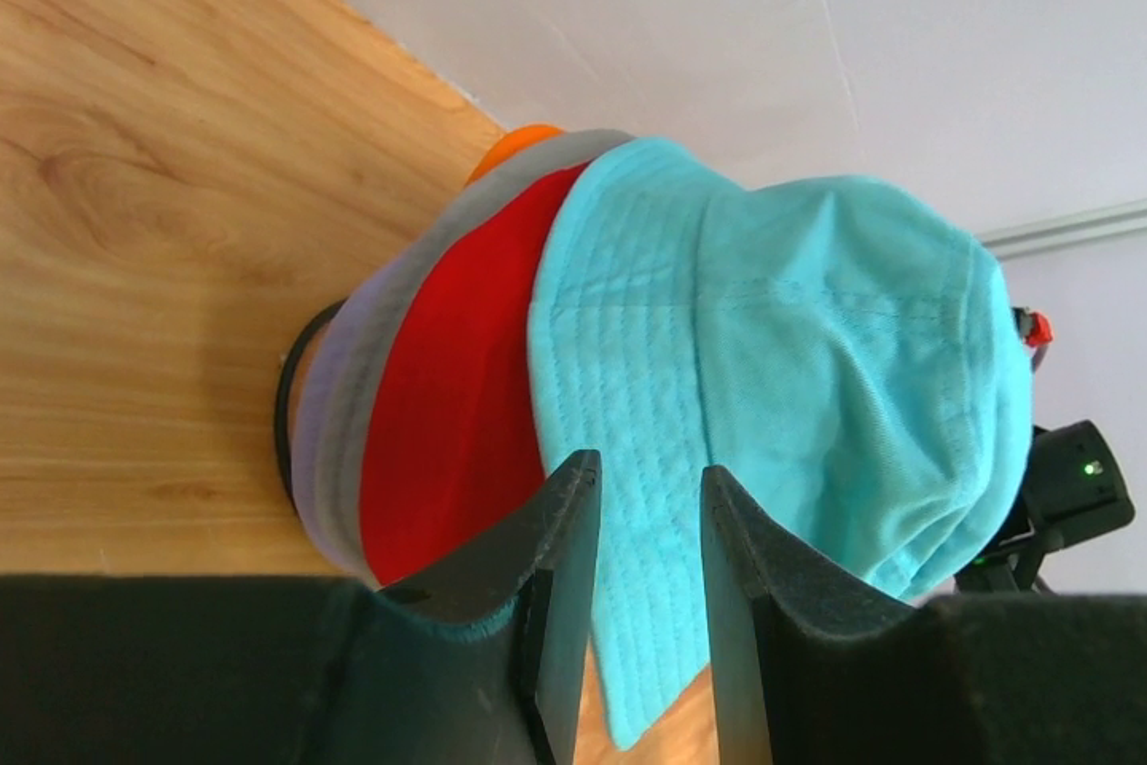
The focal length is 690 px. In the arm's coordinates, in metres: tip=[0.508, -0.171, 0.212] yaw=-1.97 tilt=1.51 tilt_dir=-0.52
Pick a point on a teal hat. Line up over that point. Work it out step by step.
Teal hat: at (773, 338)
Spot straight below the gripper: (107, 574)
Error right in the image ≈ 0.034 m
Error up in the image ≈ 0.053 m
Image right, in the arm's axes = (cos(yaw), sin(yaw)) = (cos(-1.97), sin(-1.97)) = (-0.389, -0.921)
Image up, in the arm's axes = (-sin(yaw), cos(yaw)) = (0.921, -0.389)
Move = error right × image right + error up × image up = 0.034 × (-0.389, -0.921) + 0.053 × (0.921, -0.389) = (0.036, -0.052) m
Goal = tip + move = (0.508, -0.171) + (0.036, -0.052) = (0.544, -0.223) m
Length of the move = √(0.036² + (-0.052)²) = 0.063 m
Lined up before moving (within 0.02 m)? 0.063 ≥ 0.02, so no
